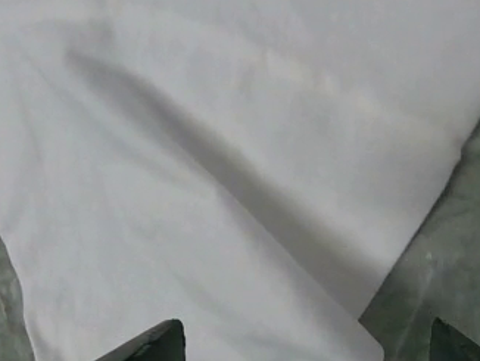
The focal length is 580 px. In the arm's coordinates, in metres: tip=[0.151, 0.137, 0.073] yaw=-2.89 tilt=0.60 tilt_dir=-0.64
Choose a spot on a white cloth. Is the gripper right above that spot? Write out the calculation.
White cloth: at (211, 115)
Where the gripper would land: (382, 248)
Gap right in the picture ≈ -0.065 m
Gap up in the picture ≈ 0.041 m
Picture right, in the arm's axes = (cos(yaw), sin(yaw)) = (cos(-2.89), sin(-2.89)) = (-0.969, -0.249)
Picture up, in the arm's axes = (-sin(yaw), cos(yaw)) = (0.249, -0.969)
Move = gap right * picture right + gap up * picture up = -0.065 * (-0.969, -0.249) + 0.041 * (0.249, -0.969) = (0.073, -0.024) m
Target = tip + move = (0.151, 0.137) + (0.073, -0.024) = (0.224, 0.113) m
Distance to move = sqrt(0.073^2 + (-0.024)^2) = 0.077 m
Lined up (within 0.02 m)? 0.077 >= 0.02, so no
